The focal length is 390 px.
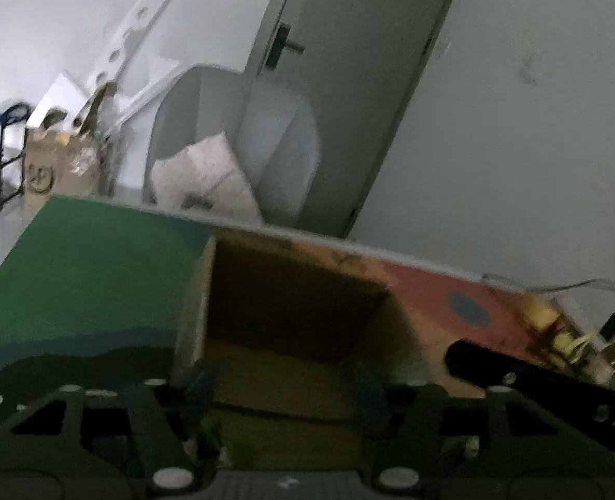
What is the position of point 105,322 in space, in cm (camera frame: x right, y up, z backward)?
(-17.5, -6.1, -30.0)

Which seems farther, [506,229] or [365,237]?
[365,237]

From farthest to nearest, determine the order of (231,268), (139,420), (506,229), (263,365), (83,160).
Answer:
1. (83,160)
2. (506,229)
3. (263,365)
4. (231,268)
5. (139,420)

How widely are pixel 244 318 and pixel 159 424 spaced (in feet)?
0.792

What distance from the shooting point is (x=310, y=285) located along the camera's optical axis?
0.308m

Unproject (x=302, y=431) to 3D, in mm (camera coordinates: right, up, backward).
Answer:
(-2, -139, -274)

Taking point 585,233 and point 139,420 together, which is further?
point 585,233

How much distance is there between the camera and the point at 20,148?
146.0 cm

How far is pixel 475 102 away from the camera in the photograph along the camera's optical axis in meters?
1.482

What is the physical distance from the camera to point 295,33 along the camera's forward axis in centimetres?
168.4

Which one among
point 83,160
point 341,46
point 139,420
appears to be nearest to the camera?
point 139,420

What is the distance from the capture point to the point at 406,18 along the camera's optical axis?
5.723 ft

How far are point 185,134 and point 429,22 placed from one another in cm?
157.9

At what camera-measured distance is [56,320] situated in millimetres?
274

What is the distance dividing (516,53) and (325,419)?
160.1cm

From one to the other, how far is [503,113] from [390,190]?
792mm

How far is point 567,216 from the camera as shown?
100.2 centimetres

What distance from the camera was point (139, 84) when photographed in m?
1.582

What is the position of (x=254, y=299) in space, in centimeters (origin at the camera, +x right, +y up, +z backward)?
(-4.3, -4.0, -30.7)

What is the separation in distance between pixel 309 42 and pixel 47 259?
1.755 m

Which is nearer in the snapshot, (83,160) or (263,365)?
(263,365)

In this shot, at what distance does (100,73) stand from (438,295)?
5.534ft

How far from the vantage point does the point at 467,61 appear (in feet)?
5.106
